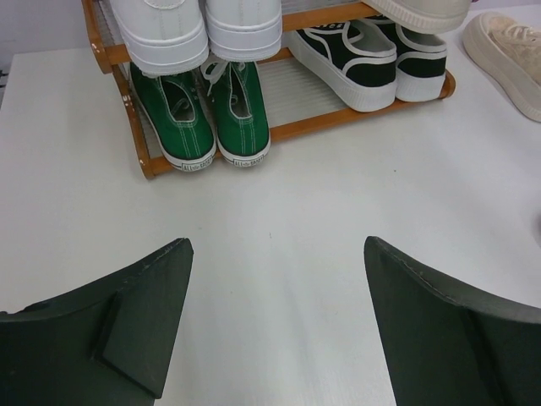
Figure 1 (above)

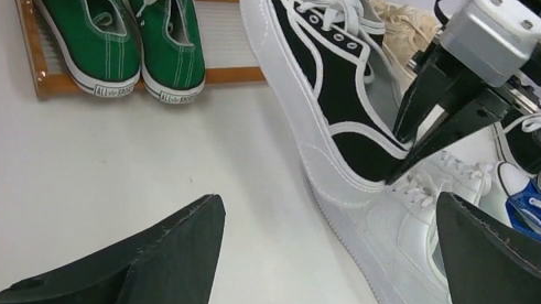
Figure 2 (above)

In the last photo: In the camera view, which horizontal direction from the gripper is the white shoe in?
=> right
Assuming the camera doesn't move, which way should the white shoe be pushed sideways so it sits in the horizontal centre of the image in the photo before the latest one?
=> left
